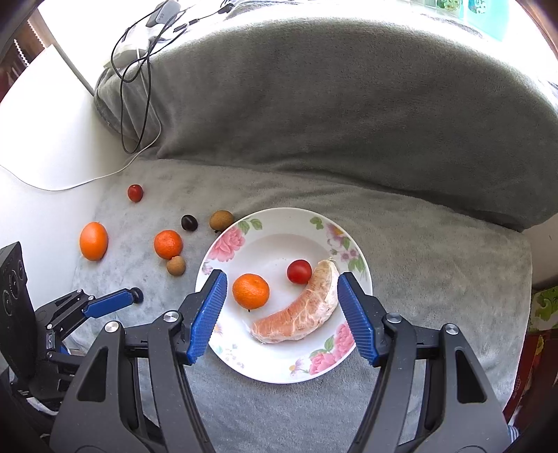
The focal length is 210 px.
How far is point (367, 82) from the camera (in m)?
0.14
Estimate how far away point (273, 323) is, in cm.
19.1
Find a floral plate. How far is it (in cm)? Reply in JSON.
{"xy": [268, 239], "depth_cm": 23.6}
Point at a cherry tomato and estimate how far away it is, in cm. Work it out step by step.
Location: (299, 271)
Edge pixels: (286, 271), (311, 271)
Size in pixels = 311 - 286 = 25 px
Physical size: about 2.5 cm
Distance from the camera = focal length * physical size / size in pixels = 210 * 2.5 / 25 = 21.0 cm
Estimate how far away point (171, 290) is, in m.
0.25
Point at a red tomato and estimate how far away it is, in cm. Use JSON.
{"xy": [134, 191], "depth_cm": 32.5}
